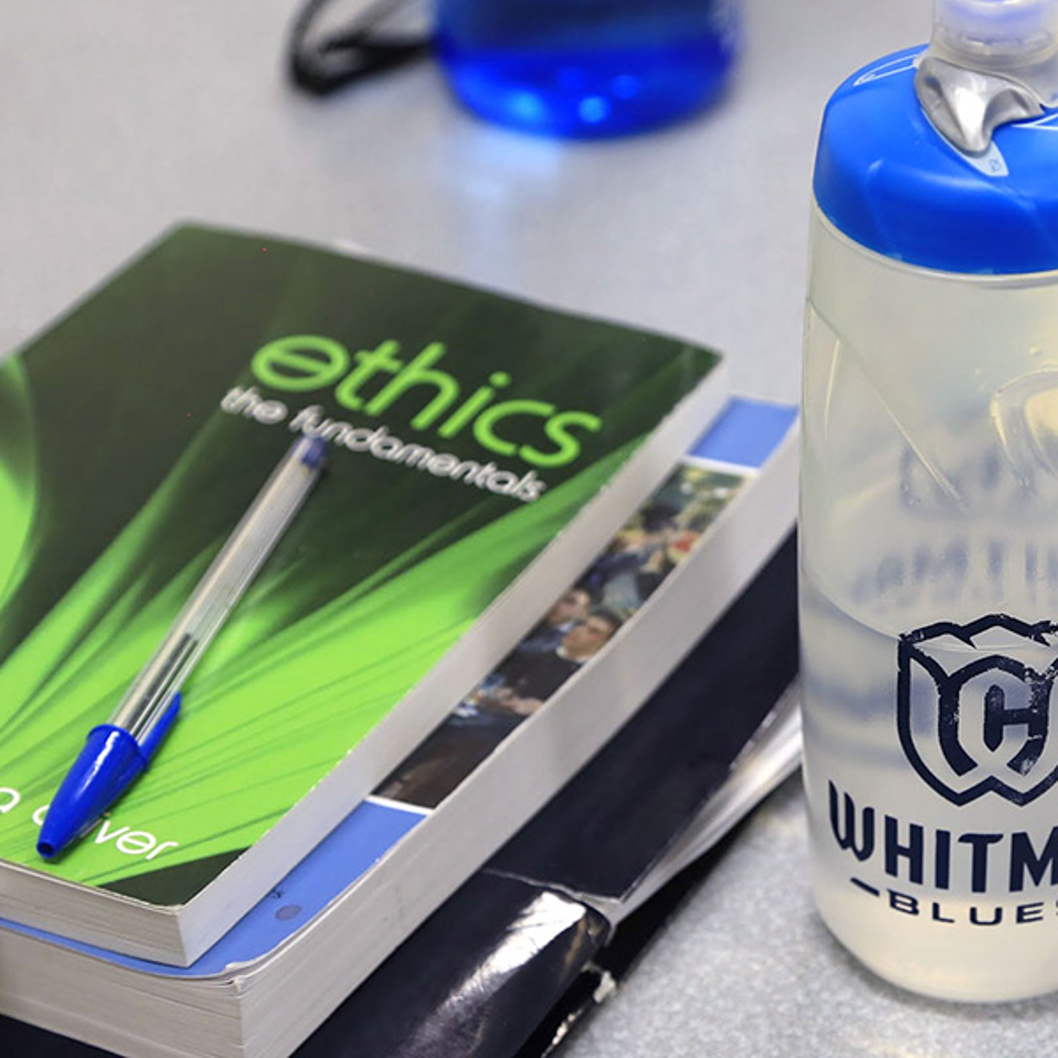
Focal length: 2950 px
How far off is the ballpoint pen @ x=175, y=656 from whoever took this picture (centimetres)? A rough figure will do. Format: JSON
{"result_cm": 73}
